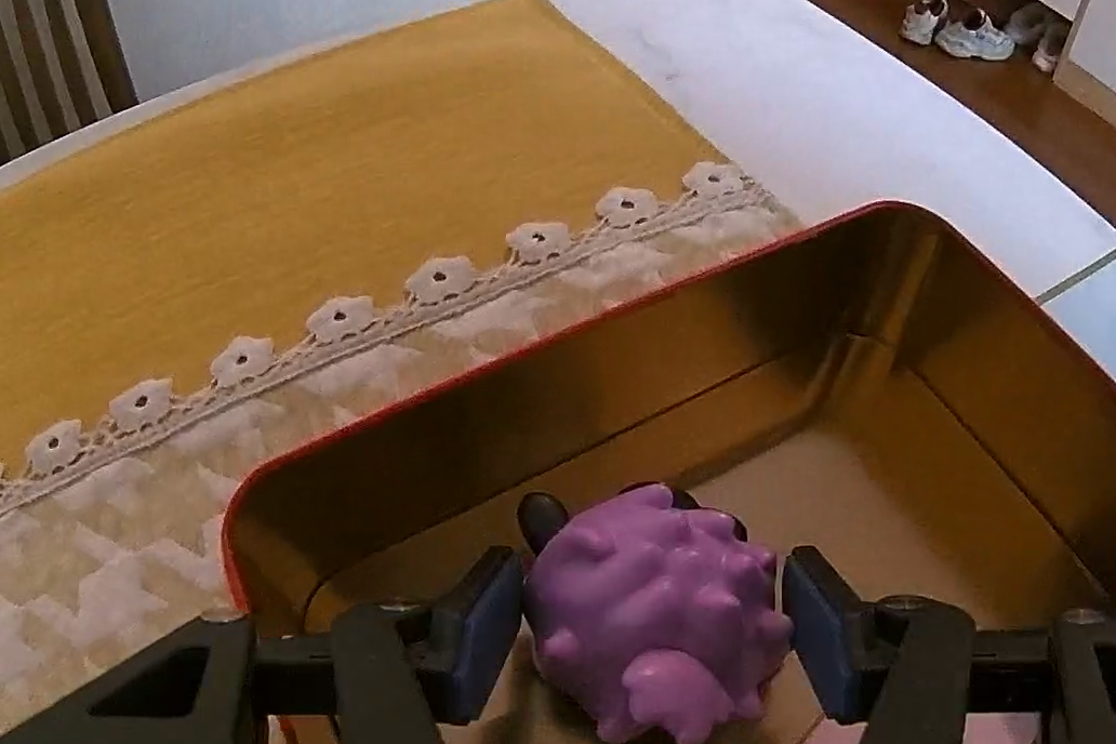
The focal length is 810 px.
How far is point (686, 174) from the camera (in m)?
0.29
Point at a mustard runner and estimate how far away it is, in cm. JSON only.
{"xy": [282, 169], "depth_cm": 28.7}
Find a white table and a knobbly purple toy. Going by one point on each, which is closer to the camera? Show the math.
White table: at (823, 50), depth ≈ 36.5 cm
Knobbly purple toy: at (655, 623), depth ≈ 13.3 cm
Comparison: 13.3 < 36.5
Answer: knobbly purple toy
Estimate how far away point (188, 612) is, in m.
0.18
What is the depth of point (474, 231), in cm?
27.0
